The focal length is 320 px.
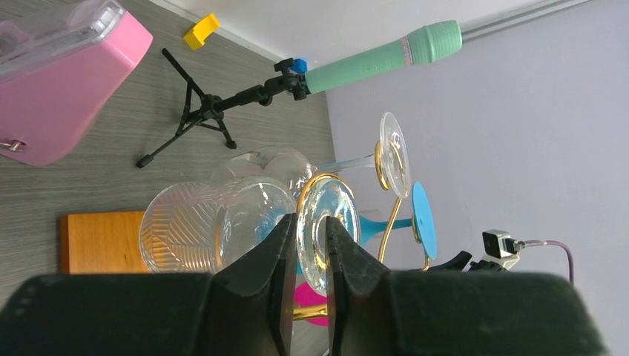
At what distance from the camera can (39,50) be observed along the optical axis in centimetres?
21.5

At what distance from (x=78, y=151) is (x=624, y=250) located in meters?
1.05

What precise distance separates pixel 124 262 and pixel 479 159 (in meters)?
0.82

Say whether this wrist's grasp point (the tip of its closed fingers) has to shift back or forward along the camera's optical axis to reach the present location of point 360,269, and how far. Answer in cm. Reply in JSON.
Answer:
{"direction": "back", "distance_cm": 6.9}

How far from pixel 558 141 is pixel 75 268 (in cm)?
95.6

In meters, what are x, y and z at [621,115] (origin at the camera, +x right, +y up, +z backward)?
(0.686, 0.142, -0.708)

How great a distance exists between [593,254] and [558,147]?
0.864ft

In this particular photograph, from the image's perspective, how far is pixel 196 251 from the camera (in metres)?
0.17

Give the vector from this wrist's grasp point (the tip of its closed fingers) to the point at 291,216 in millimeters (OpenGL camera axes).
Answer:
(-6, 2, 15)

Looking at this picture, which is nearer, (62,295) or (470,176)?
(62,295)

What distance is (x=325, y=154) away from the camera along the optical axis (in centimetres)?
93.5

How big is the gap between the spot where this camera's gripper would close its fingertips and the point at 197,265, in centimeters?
6.6

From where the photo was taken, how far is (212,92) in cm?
56.5

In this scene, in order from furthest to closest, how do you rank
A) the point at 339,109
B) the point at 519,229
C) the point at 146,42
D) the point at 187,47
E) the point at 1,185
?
the point at 339,109 → the point at 519,229 → the point at 187,47 → the point at 1,185 → the point at 146,42

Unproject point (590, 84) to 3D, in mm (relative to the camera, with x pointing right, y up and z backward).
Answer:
(635, 216, -730)

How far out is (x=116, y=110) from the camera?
40.8 centimetres

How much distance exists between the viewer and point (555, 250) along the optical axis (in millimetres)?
777

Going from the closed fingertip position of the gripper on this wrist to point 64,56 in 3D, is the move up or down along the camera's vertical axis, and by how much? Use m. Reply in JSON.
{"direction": "up", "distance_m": 0.100}

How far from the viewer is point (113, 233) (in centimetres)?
36.1

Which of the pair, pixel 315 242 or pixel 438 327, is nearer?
pixel 438 327

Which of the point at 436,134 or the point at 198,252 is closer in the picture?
the point at 198,252

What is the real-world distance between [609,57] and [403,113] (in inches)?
18.25

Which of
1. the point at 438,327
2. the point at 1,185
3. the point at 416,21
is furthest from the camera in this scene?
the point at 416,21

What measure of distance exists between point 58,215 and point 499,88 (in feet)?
3.03

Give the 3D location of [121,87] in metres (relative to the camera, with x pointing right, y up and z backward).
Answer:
(-0.254, 0.121, -0.418)

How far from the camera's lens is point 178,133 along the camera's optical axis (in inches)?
17.79

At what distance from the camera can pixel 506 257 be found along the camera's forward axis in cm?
51.4
